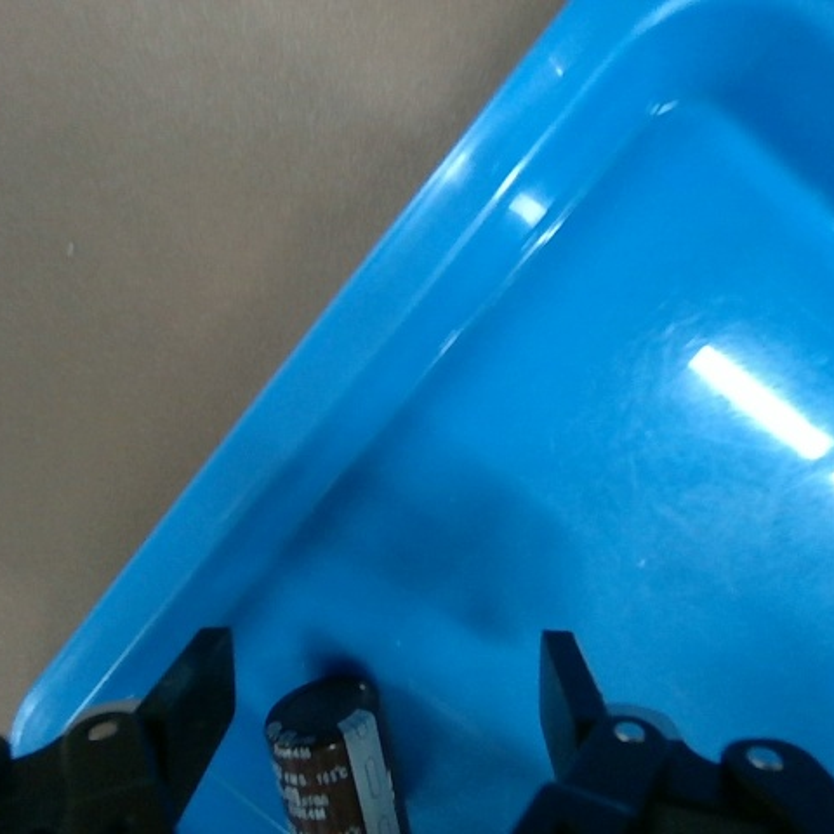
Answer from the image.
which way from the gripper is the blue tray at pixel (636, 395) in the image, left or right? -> right
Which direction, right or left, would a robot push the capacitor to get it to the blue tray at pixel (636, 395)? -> right
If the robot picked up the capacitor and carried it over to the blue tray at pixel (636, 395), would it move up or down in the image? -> up
